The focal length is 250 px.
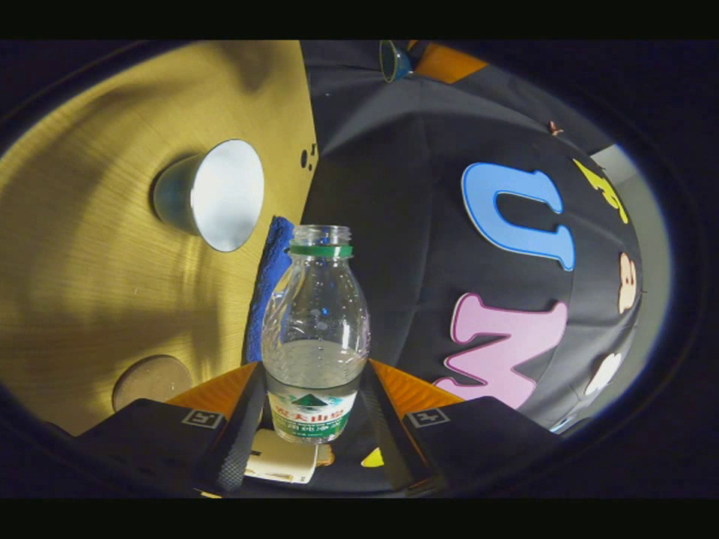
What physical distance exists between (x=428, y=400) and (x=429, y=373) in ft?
1.60

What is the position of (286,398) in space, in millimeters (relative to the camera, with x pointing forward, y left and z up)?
(112, 36, -79)

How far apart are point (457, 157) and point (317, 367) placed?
28.78 inches

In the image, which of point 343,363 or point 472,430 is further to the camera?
point 343,363

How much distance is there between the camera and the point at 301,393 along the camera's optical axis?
4.33 inches

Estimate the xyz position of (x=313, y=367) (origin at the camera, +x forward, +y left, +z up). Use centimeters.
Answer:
(11.0, 2.1, -5.4)

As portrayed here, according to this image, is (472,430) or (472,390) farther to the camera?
(472,390)

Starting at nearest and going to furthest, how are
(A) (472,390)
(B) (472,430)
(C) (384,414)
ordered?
(B) (472,430), (C) (384,414), (A) (472,390)

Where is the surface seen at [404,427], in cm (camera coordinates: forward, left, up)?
(7.5, -2.1, -6.7)

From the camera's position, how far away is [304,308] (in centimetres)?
11.2

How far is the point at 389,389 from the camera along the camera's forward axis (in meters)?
0.11

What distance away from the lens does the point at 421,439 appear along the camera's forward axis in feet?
0.20

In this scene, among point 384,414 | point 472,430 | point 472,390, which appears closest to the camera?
point 472,430

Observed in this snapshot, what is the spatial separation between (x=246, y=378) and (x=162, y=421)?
2.36 inches

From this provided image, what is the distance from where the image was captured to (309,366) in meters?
0.11

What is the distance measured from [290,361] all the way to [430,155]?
2.276ft

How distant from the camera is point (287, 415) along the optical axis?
0.378ft

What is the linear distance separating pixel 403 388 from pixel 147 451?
0.373ft

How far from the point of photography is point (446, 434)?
63mm

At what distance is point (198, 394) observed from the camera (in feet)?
0.26

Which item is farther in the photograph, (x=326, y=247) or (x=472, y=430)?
(x=326, y=247)

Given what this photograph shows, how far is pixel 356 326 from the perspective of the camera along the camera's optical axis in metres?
0.12
